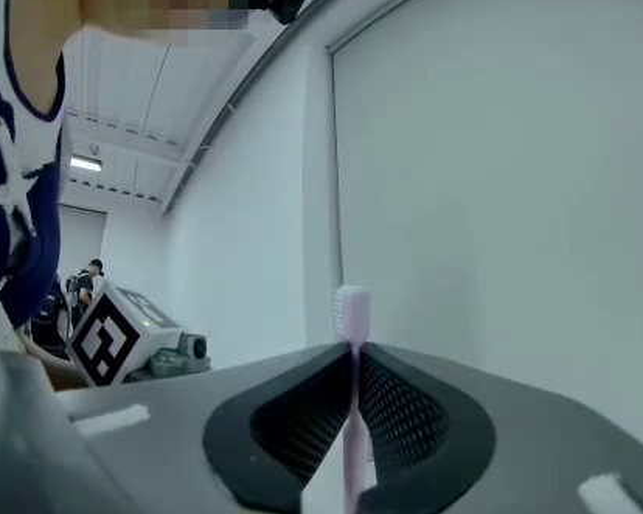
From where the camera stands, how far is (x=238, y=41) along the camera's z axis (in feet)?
4.10

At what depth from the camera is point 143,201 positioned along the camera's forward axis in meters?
3.66

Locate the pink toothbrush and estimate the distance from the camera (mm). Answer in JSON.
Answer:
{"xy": [353, 382], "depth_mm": 105}

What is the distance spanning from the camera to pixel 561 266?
0.36m

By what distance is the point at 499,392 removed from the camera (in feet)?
0.19

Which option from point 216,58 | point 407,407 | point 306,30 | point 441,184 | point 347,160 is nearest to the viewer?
point 407,407

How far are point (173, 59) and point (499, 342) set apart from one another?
2502mm

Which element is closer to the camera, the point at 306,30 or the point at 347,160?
the point at 347,160

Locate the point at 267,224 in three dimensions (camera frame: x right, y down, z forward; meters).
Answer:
(-0.224, -0.133, 0.970)

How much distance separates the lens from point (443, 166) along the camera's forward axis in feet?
1.93

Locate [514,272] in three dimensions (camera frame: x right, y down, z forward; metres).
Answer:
(0.451, 0.047, 0.441)

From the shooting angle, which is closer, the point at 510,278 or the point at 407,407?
the point at 407,407

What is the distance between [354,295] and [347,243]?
0.74 metres

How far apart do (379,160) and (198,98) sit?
1.96 metres

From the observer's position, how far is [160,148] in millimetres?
2280

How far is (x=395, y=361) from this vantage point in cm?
8.8

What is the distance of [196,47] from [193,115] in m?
0.77

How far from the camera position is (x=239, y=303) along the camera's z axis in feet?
3.66
